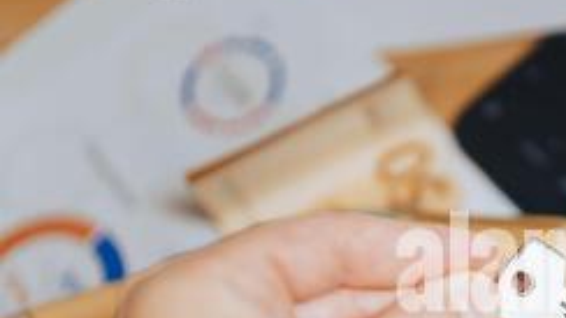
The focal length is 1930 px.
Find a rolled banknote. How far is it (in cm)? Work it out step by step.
Location: (339, 163)
Edge pixels: (193, 193), (453, 140)
Span in pixels = √((453 − 193)² + (193 − 140)²) = 265 px
Actual span ≈ 9.0 cm
Depth = focal length × actual span / span in pixels = 1930 × 9.0 / 265 = 65.5 cm
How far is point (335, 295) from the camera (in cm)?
56.7
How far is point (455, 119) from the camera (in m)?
0.657
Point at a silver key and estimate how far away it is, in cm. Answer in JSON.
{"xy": [562, 309], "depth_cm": 57.0}
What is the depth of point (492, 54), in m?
0.669
